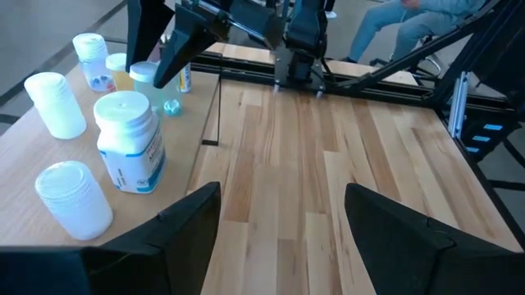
How far is the white bottle located at 130,143 from where the fingertips are? Tell me briefly. The white bottle located at 130,143 is located 14.6 cm from the end effector's fingertips.
